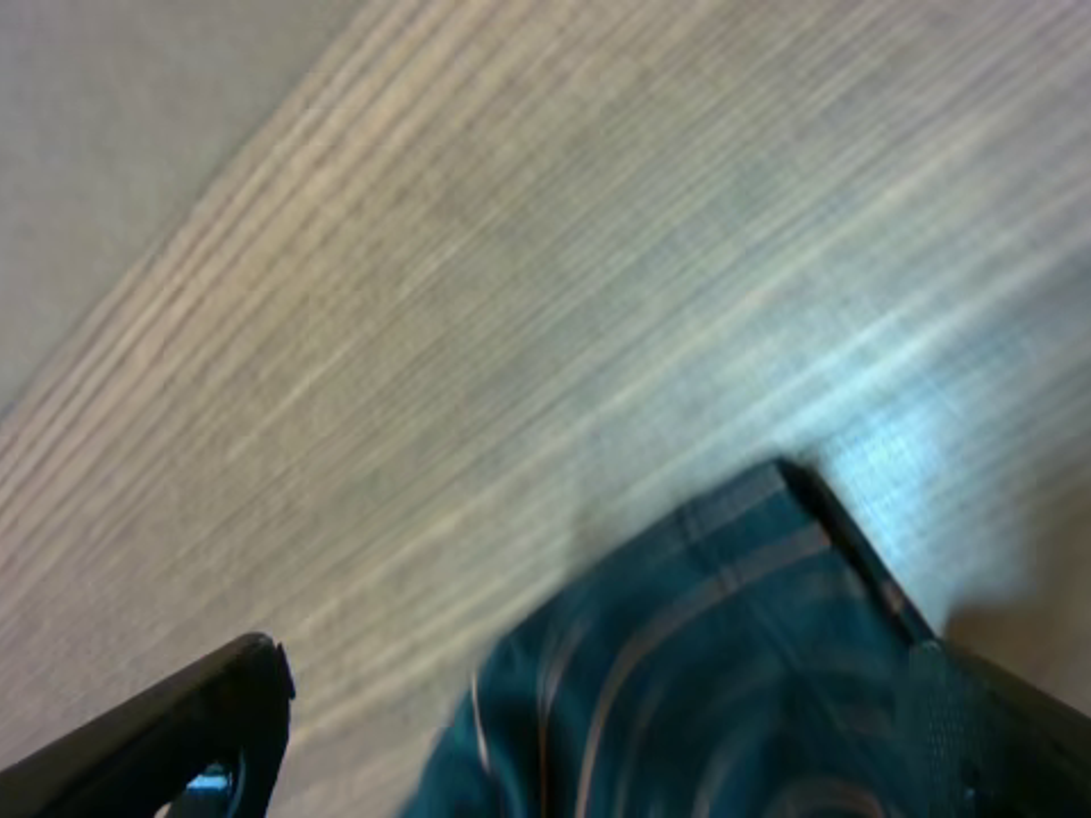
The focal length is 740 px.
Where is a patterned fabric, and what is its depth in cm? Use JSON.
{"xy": [683, 694], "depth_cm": 13.9}
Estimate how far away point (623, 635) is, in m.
0.146
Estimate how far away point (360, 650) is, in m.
0.176
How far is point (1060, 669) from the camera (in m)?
0.113
